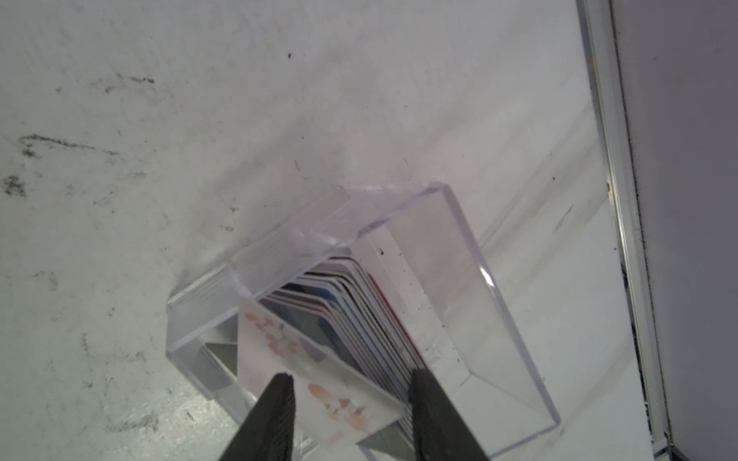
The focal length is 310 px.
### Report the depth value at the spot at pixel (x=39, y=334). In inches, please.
roughly 5.1 inches

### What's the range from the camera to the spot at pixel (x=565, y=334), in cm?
roughly 20.6 centimetres

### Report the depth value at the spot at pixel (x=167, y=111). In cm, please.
roughly 12.0 centimetres

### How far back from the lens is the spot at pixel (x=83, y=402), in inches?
roughly 5.5 inches

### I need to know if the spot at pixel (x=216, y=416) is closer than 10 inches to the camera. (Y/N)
Y

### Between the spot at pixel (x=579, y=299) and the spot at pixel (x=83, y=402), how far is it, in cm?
roughly 26.8 centimetres

